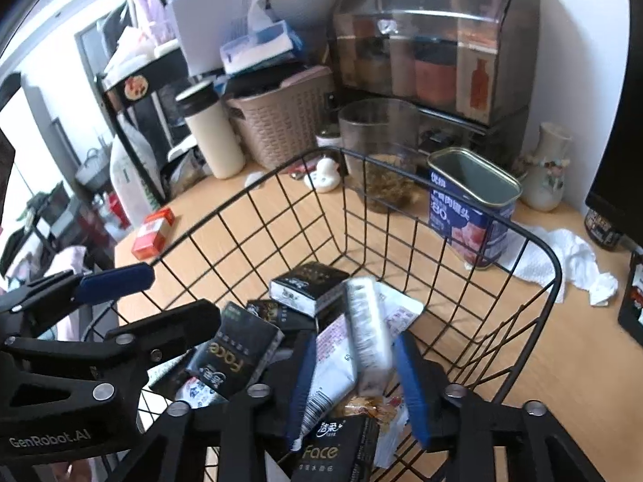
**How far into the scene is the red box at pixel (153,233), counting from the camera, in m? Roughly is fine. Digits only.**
0.34

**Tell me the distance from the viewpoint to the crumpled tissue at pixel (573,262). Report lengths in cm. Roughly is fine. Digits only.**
24

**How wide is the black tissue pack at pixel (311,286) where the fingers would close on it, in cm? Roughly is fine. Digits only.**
5

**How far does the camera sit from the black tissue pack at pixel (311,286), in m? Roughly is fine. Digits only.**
0.22

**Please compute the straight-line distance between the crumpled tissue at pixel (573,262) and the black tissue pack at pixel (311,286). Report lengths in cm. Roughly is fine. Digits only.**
28

